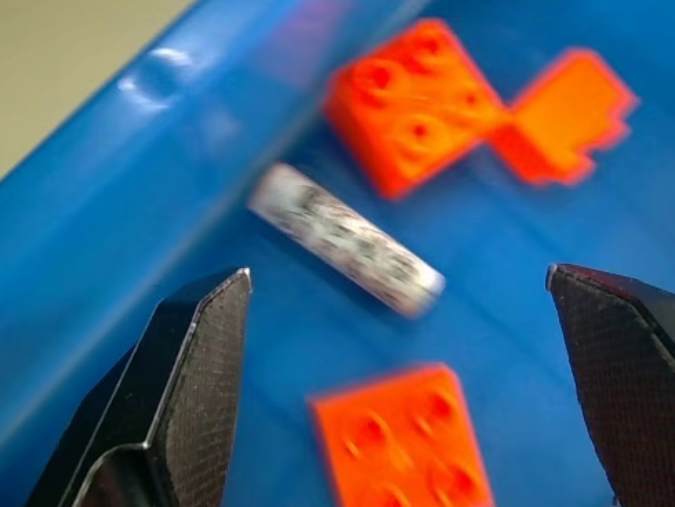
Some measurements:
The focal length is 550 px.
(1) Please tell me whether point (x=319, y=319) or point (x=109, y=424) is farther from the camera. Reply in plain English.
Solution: Point (x=319, y=319) is further away.
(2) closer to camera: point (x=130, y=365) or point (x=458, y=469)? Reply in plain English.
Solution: Point (x=130, y=365) is the nearer one.
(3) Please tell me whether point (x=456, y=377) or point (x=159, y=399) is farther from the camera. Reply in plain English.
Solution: I'd go with point (x=456, y=377).
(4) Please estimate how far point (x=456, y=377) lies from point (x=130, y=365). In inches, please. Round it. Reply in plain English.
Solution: About 3 inches.
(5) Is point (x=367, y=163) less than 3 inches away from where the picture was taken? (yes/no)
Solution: No
